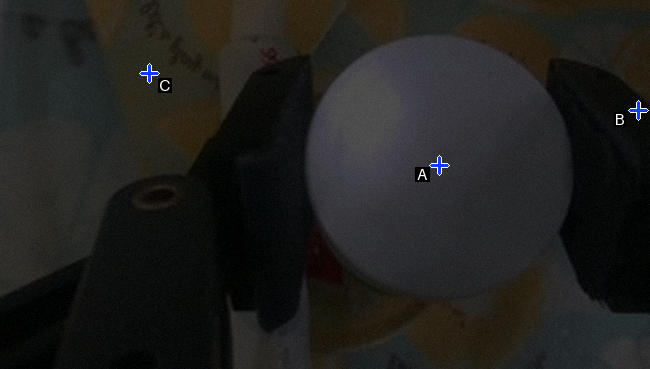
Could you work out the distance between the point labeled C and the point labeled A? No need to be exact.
12 cm
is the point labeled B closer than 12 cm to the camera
Yes
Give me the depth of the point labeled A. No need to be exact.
7 cm
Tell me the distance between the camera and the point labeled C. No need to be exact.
18 cm
